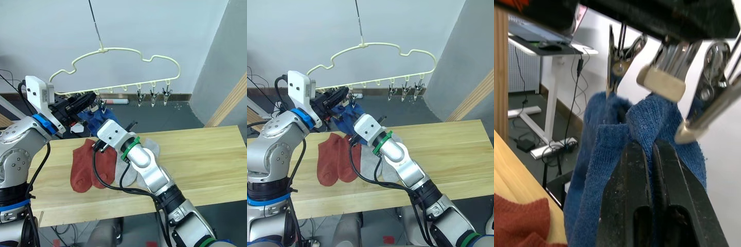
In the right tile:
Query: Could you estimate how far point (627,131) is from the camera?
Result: About 110 millimetres from the camera.
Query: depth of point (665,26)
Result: Roughly 84 millimetres.
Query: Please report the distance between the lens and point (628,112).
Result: About 109 millimetres.
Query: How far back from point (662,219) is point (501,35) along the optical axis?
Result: By about 309 millimetres.
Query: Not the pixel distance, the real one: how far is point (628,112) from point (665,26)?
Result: Estimated: 46 millimetres.
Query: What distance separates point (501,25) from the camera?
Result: 365 millimetres, roughly.
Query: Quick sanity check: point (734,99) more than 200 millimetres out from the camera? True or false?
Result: false
